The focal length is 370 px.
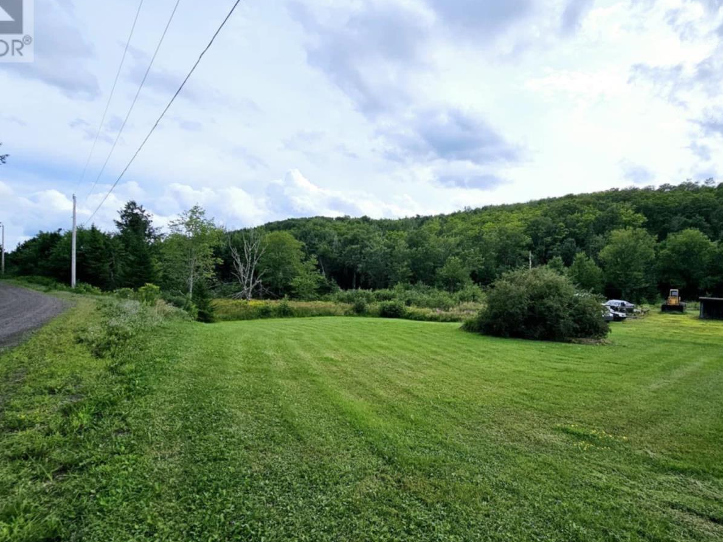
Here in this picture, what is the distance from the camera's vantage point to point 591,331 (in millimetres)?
14668

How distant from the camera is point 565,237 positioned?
212 ft

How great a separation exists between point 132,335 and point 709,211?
3620 inches

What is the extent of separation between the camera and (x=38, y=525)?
2.78 meters

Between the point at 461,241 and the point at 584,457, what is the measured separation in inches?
2351

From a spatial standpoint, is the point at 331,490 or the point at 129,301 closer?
the point at 331,490

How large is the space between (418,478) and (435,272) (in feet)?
171

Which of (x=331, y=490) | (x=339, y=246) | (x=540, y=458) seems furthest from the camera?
(x=339, y=246)

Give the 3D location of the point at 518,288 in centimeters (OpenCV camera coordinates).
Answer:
(729, 84, 1609)

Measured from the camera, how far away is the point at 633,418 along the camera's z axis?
17.2 feet

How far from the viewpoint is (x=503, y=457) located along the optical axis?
405cm

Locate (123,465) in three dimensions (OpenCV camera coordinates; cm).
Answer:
(-219, 185, 369)

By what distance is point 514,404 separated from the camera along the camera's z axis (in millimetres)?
5977

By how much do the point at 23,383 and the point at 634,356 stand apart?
14.3m

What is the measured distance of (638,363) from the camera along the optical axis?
31.7 ft

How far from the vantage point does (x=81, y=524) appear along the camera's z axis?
2829 mm

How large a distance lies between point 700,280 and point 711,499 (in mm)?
61606

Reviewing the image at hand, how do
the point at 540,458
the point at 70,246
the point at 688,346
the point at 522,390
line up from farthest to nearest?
the point at 70,246 > the point at 688,346 > the point at 522,390 > the point at 540,458

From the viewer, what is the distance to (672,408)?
5.70 m

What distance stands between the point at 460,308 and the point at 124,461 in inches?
1106

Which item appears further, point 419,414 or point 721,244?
point 721,244

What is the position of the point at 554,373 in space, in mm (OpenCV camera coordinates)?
(4726, 2502, 8298)

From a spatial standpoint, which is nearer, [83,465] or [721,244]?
[83,465]
